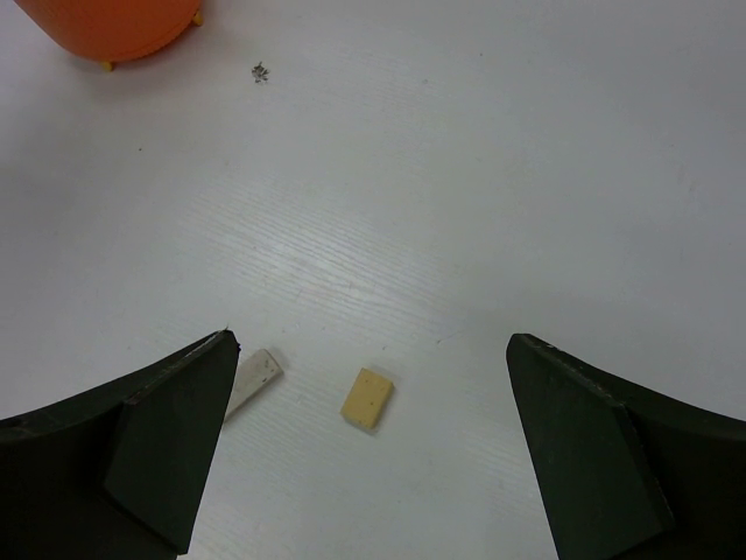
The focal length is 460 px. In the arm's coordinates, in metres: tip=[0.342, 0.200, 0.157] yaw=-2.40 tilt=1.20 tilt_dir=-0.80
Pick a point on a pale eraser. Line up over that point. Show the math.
Pale eraser: pixel (251, 378)
Where the gripper would land: (389, 390)
Gap right in the image ~ -0.087 m
Gap up in the image ~ 0.008 m
Image right, in the arm's axes = (cos(yaw), sin(yaw)) = (cos(-2.40), sin(-2.40)) = (-0.737, -0.675)
Image up, in the arm's axes = (-sin(yaw), cos(yaw)) = (0.675, -0.737)
Move = gap right * image right + gap up * image up = -0.087 * (-0.737, -0.675) + 0.008 * (0.675, -0.737) = (0.070, 0.053) m
Goal = tip + move = (0.342, 0.200) + (0.070, 0.053) = (0.412, 0.253) m
Distance to move = sqrt(0.070**2 + 0.053**2) = 0.088 m
Already lined up (within 0.02 m)? 0.088 >= 0.02, so no
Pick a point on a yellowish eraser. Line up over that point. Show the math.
Yellowish eraser: pixel (367, 398)
Where the gripper would land: (389, 390)
Gap right in the image ~ -0.013 m
Gap up in the image ~ -0.005 m
Image right, in the arm's axes = (cos(yaw), sin(yaw)) = (cos(-2.40), sin(-2.40)) = (-0.737, -0.675)
Image up, in the arm's axes = (-sin(yaw), cos(yaw)) = (0.675, -0.737)
Move = gap right * image right + gap up * image up = -0.013 * (-0.737, -0.675) + (-0.005) * (0.675, -0.737) = (0.006, 0.012) m
Goal = tip + move = (0.342, 0.200) + (0.006, 0.012) = (0.348, 0.212) m
Distance to move = sqrt(0.006**2 + 0.012**2) = 0.013 m
Already lined up (within 0.02 m)? 0.013 < 0.02, so yes
